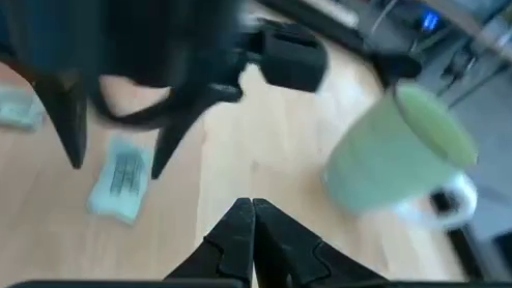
Physically, the green cup is about 12.4 centimetres in length.
The span of the green cup from edge to edge is 7.7 centimetres.
